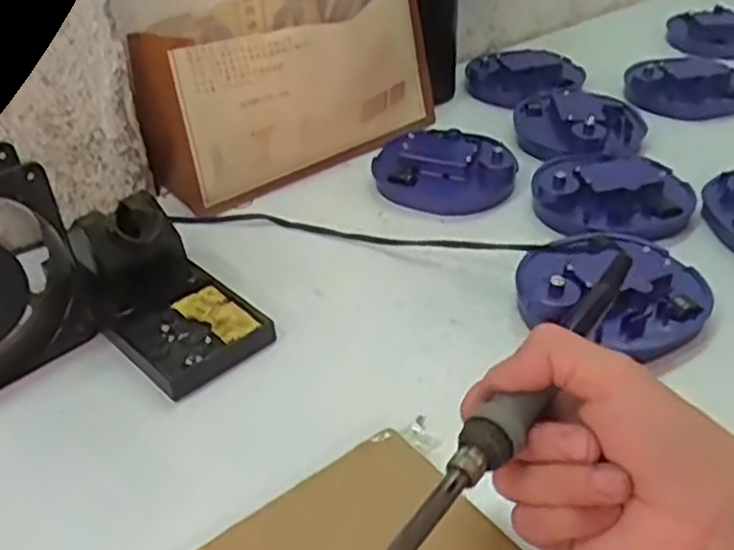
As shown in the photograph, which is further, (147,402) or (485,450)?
(147,402)

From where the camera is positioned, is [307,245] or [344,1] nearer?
[307,245]

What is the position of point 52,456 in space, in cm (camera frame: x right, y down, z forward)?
(-16.2, 9.3, 38.1)

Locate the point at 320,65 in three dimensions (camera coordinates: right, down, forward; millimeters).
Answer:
(-35, -158, 559)

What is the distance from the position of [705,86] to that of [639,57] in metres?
0.080

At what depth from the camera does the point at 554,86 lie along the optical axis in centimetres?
67.5

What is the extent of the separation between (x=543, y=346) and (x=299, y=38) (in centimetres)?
33.9

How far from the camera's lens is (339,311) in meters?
0.465

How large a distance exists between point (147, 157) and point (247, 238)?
12.2cm

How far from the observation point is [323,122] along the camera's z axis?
0.581m

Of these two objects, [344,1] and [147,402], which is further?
[344,1]

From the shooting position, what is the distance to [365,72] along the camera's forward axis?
0.599 meters

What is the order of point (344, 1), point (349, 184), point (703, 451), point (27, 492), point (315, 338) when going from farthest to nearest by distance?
point (344, 1), point (349, 184), point (315, 338), point (27, 492), point (703, 451)

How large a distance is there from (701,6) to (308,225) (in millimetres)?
566

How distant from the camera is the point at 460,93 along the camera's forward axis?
70.7 centimetres

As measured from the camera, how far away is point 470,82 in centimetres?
70.6

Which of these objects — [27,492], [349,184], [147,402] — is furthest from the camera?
[349,184]

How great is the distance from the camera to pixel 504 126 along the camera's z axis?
2.074 ft

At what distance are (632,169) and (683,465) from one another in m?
0.322

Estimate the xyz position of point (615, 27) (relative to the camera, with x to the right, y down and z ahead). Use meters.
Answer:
(0.245, -0.244, 0.732)

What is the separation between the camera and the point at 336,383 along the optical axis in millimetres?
420

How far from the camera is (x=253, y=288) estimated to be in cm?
47.7

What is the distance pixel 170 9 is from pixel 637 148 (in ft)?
1.239
